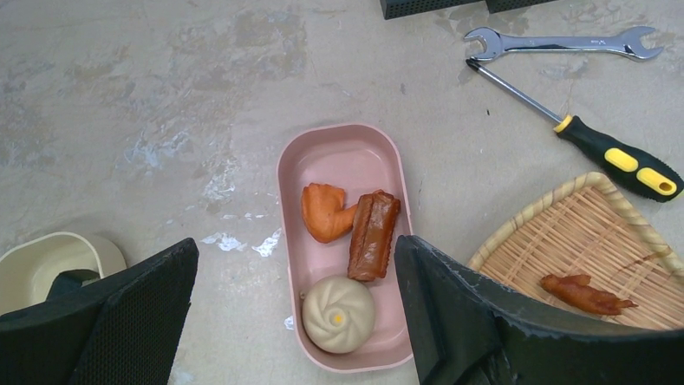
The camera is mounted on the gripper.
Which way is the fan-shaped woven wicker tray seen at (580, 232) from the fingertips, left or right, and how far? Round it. Looks like 21 cm right.
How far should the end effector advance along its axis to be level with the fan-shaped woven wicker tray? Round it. 8 cm along the approach axis.
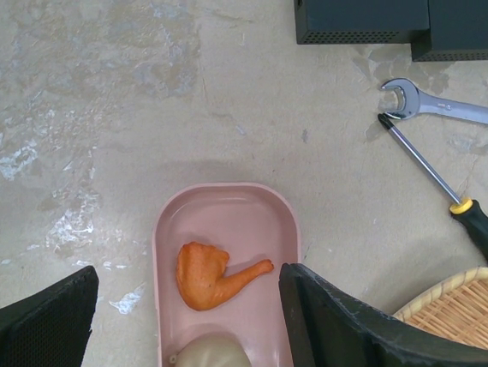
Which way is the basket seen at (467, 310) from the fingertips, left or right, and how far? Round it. Looks like 21 cm right.
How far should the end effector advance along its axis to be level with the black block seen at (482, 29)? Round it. 22 cm along the approach axis.
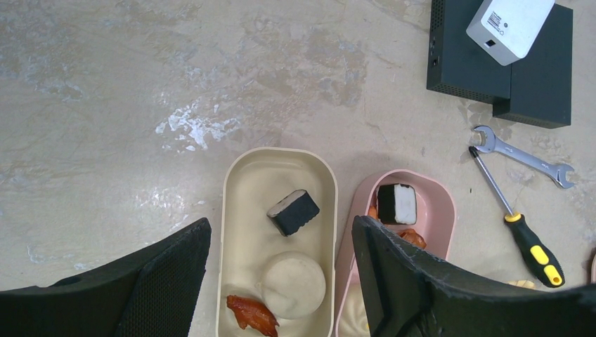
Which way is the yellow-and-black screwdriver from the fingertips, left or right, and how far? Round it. Looks like 29 cm right.
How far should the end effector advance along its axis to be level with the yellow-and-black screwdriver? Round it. 7 cm along the approach axis.
